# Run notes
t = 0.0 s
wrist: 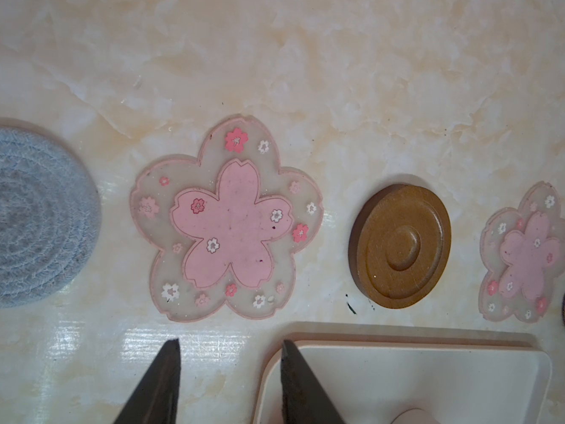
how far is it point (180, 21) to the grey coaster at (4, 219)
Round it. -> 7 inches
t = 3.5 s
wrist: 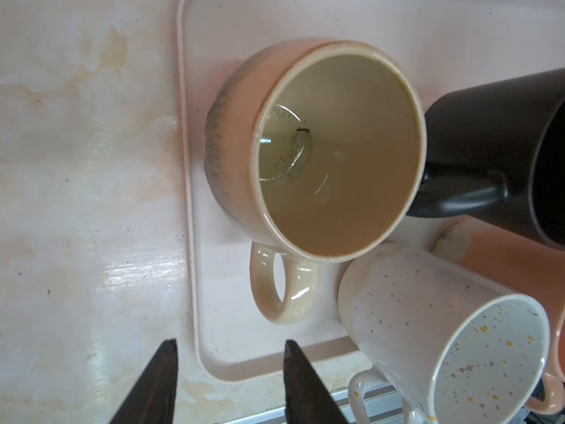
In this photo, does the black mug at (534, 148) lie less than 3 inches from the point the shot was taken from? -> no
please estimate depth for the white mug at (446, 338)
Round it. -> 7 inches
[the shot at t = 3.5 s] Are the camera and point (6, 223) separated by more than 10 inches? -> no
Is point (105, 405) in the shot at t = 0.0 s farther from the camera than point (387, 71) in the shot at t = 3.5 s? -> yes
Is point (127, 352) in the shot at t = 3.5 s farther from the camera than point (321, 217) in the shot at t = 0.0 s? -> no
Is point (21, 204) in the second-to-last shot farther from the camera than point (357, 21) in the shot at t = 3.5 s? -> no
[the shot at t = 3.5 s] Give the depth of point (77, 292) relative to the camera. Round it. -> 7 inches
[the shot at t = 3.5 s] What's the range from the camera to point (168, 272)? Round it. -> 8 inches
